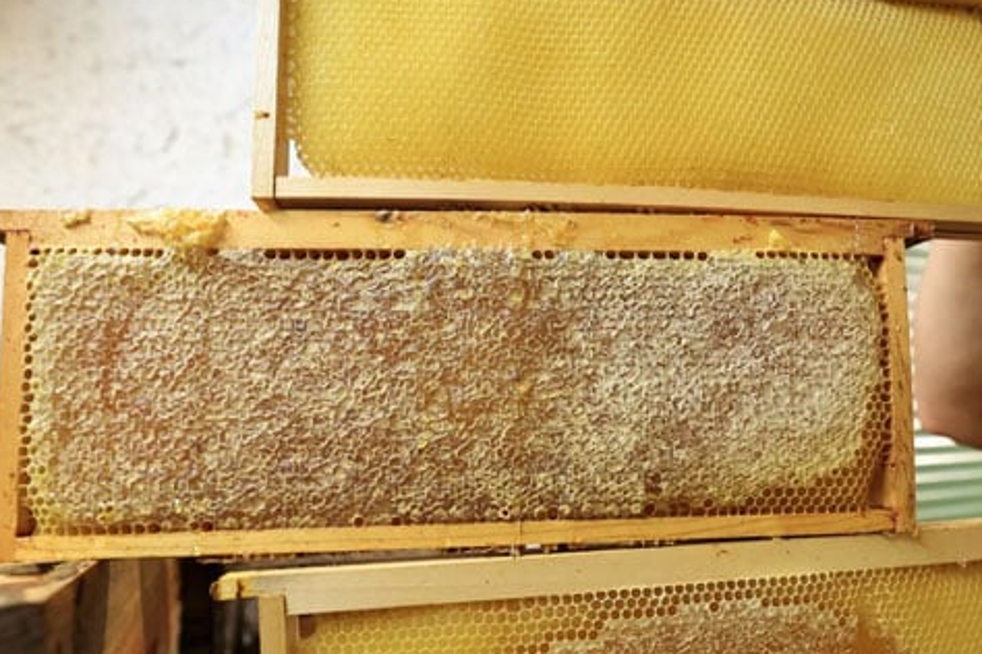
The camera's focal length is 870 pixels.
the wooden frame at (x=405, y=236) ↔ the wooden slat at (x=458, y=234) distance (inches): 1.1
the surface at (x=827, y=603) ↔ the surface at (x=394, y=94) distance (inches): 14.0
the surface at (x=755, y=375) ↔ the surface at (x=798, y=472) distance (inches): 2.3
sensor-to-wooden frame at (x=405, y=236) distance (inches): 17.1
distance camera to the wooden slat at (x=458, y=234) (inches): 17.2
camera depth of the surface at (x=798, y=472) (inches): 18.2
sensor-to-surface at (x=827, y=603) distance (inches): 18.6
